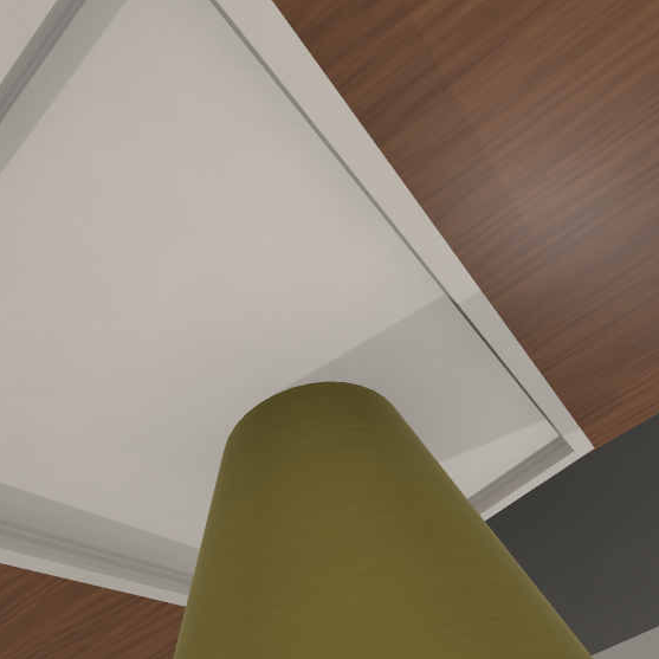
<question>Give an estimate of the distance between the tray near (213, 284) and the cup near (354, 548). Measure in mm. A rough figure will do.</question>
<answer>about 61 mm</answer>
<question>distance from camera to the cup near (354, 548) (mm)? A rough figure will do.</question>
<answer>about 59 mm</answer>
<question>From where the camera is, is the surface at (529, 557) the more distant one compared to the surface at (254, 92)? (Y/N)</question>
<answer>Y</answer>
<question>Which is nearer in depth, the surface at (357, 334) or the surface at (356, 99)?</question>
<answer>the surface at (356, 99)</answer>
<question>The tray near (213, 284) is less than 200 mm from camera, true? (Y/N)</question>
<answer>Y</answer>
